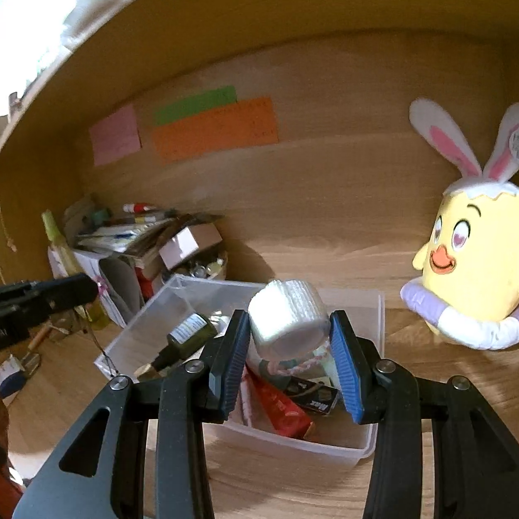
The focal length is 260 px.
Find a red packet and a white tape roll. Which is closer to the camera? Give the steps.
Red packet: at (288, 418), depth ≈ 16.1 cm
White tape roll: at (290, 324), depth ≈ 10.3 cm
Comparison: 10.3 < 16.1
Closer to the camera: white tape roll
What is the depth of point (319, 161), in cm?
31.6
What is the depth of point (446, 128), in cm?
21.9
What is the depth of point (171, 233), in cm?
34.1
